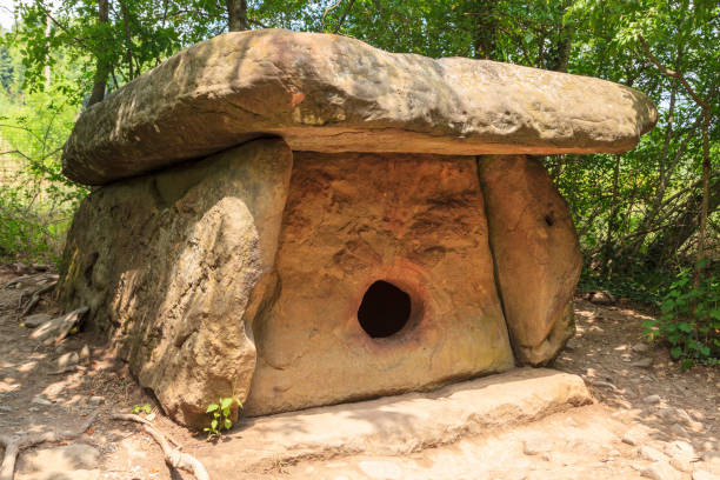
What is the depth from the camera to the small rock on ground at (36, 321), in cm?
423.8
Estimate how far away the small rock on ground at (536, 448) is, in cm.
315.0
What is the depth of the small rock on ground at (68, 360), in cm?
357.4
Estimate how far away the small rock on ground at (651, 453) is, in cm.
303.3
